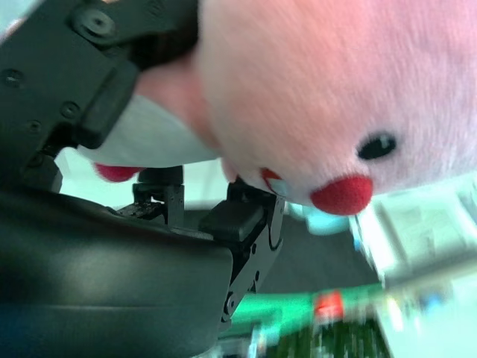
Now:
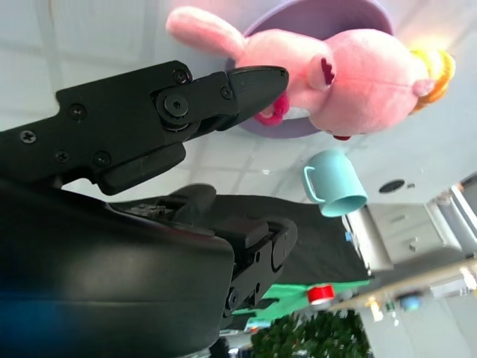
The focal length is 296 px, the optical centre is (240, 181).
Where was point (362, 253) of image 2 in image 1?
[375, 262]
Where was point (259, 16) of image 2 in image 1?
out of view
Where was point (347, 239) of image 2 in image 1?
[356, 248]
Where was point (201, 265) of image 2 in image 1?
on the gripper
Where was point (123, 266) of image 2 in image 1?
on the gripper
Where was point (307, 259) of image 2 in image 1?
[311, 271]
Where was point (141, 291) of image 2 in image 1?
on the gripper
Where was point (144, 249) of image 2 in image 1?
on the gripper
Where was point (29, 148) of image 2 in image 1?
on the gripper
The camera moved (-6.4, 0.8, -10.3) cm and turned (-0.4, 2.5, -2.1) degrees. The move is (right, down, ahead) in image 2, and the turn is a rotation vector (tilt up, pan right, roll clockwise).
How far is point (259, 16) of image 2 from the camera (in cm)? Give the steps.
Same point in image 1: out of view, so can't triangulate
Depth by eye ≈ 29.1 cm
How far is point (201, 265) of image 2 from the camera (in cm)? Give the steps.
Same point in image 1: it moves with the camera, so can't triangulate
Depth by eye ≈ 7.6 cm
